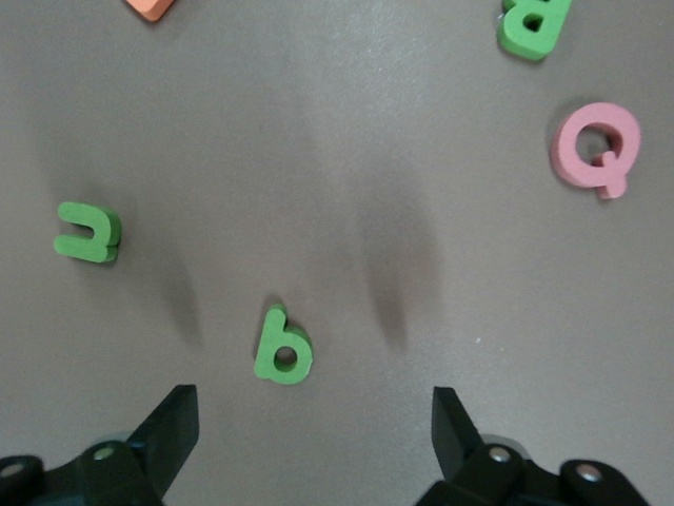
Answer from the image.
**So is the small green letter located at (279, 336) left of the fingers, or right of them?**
It's left for the small green letter located at (279, 336).

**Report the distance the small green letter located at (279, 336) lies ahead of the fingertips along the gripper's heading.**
Approximately 14 millimeters.

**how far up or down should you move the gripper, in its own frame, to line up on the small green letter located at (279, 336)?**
In the gripper's frame, the vertical correction needed to align with the small green letter located at (279, 336) is 27 millimeters up.

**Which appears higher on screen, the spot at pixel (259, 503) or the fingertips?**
In the photo, the fingertips appear higher than the spot at pixel (259, 503).

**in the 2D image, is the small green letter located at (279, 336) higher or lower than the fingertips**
The small green letter located at (279, 336) is higher in the 2D image.

